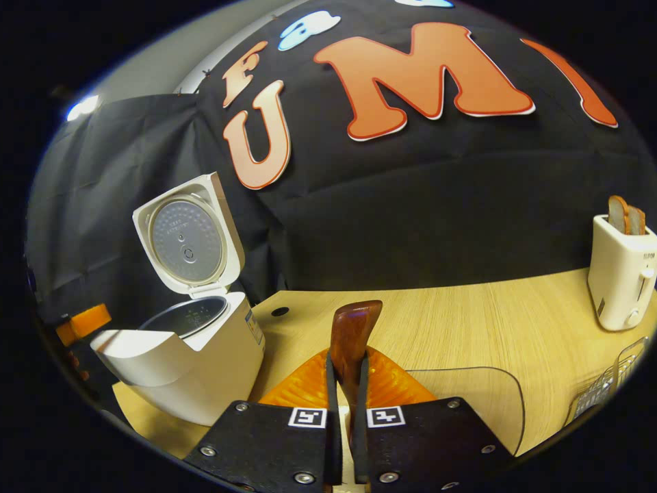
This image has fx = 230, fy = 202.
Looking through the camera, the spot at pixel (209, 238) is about 13.5 in away.
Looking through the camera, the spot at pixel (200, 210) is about 12.7 in away.
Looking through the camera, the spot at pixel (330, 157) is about 17.2 in away.
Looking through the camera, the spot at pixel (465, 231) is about 14.6 in away.
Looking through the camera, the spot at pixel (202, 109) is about 25.3 in away.
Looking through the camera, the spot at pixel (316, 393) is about 3.2 in away.
